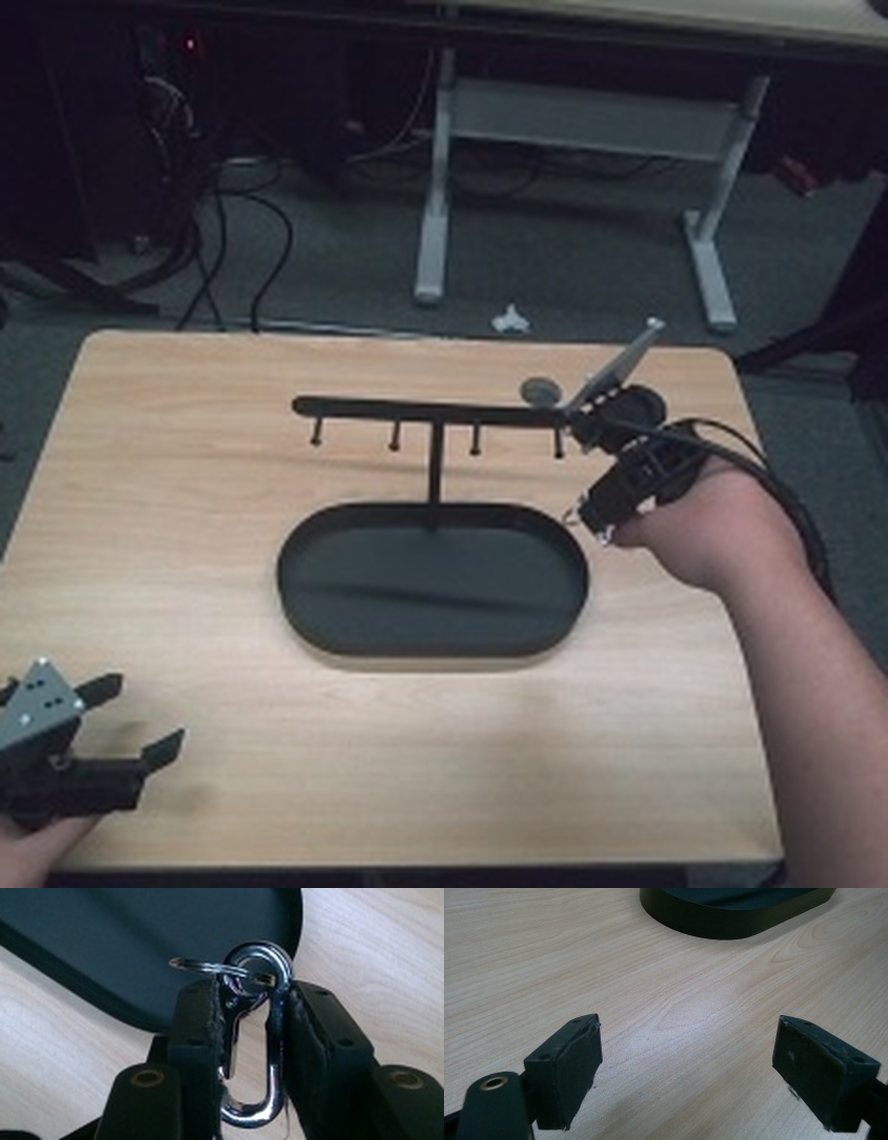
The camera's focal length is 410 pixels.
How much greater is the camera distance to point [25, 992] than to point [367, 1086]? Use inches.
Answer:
7.6
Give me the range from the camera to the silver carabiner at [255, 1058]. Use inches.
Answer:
11.2
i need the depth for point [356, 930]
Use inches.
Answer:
11.2
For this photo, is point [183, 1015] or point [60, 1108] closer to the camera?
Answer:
point [183, 1015]
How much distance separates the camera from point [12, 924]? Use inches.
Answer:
10.4
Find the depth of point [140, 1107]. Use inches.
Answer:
2.6
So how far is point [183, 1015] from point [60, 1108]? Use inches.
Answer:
8.7
